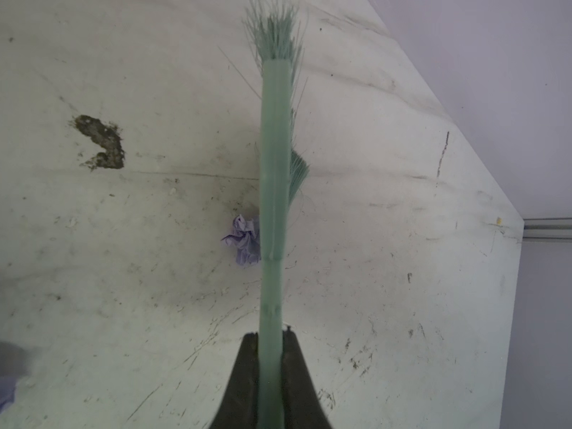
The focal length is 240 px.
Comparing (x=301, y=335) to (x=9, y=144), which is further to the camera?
(x=301, y=335)

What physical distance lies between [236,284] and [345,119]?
17.5cm

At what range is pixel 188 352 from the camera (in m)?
0.15

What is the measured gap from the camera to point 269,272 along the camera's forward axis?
0.272 ft

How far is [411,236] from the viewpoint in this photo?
0.29 meters

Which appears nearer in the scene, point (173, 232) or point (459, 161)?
point (173, 232)

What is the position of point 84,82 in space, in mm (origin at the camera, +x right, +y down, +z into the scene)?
(-114, -70, 125)

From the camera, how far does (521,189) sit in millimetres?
452

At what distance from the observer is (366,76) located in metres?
0.26

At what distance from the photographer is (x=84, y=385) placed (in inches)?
4.76

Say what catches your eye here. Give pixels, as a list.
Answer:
- green brush (274, 185)

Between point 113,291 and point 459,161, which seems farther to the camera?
point 459,161

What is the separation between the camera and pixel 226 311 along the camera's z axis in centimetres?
16.5

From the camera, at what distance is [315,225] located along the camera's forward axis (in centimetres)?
21.2

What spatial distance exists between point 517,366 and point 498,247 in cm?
20.6

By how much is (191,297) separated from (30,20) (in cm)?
16.7

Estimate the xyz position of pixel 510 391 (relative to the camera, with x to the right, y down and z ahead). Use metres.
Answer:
(0.371, 0.277, 0.446)

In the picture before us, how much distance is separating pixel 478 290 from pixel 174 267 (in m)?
0.41
